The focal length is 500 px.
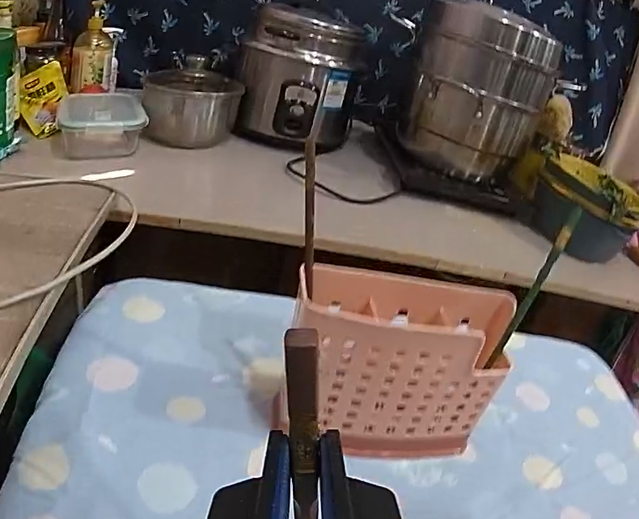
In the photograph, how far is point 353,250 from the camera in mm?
673

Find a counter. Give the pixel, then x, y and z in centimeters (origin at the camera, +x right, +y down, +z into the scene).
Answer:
(221, 187), at (-14.5, -11.0, 72.9)

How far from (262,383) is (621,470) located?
407 millimetres

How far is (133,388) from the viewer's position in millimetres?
415

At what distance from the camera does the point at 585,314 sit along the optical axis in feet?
3.051

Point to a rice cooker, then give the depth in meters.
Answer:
(298,84), 0.849 meters

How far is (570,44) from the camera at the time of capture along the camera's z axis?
1.058 m

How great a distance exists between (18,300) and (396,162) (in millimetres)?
707

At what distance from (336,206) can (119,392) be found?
0.455 metres

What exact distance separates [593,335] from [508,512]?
0.738 metres

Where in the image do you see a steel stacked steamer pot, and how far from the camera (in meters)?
(488, 88), 0.783 meters

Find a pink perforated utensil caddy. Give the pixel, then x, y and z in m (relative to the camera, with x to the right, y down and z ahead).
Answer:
(400, 373), at (0.061, 0.084, 0.363)

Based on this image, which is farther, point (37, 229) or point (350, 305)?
point (37, 229)

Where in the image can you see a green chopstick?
(536, 292)

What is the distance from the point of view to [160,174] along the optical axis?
28.61 inches

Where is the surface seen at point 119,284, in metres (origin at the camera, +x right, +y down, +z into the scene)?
(-0.232, 0.025, 0.546)

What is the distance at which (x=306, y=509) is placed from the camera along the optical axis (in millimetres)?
107

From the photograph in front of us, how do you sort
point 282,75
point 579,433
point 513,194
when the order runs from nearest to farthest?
point 579,433 < point 282,75 < point 513,194

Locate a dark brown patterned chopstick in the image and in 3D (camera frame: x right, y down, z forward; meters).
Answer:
(302,403), at (-0.004, 0.031, 0.104)

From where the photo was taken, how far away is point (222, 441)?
38.9 centimetres

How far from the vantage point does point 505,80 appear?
774 millimetres

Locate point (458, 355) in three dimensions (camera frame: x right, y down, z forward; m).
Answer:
(0.105, 0.071, 0.361)

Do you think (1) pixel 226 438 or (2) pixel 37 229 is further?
(2) pixel 37 229
